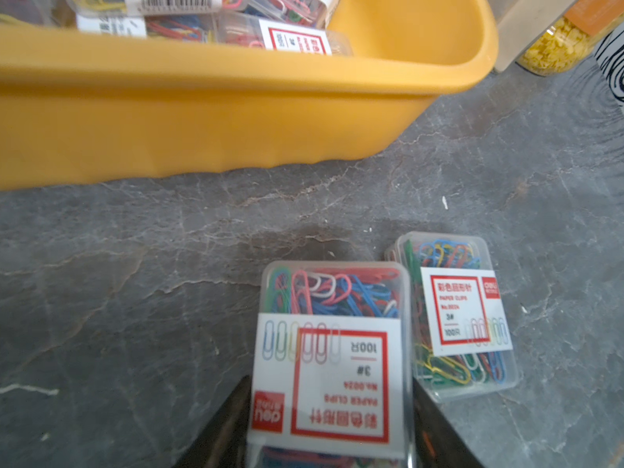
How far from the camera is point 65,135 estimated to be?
74mm

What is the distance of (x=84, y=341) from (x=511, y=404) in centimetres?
20.1

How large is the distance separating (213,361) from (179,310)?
0.077 feet

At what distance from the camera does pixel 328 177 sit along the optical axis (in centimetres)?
14.8

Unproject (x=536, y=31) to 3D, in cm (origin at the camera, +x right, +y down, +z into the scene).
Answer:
(18.3, -15.5, 20.2)

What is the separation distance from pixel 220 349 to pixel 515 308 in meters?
0.175

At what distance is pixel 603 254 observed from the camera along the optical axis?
8.04 inches

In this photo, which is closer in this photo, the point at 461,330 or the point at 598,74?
the point at 461,330

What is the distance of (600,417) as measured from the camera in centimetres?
15.1

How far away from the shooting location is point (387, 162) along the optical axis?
164mm

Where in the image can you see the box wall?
[200,113]

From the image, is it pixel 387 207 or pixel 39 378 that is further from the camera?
pixel 387 207

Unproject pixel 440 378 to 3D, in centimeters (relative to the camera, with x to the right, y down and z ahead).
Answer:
(5.5, 5.8, 10.7)

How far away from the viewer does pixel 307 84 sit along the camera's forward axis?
0.067 m

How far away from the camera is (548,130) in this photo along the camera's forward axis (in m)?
0.238

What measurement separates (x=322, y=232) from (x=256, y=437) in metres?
0.085

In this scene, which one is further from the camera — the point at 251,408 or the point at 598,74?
the point at 598,74

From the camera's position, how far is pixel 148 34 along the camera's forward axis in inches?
4.27
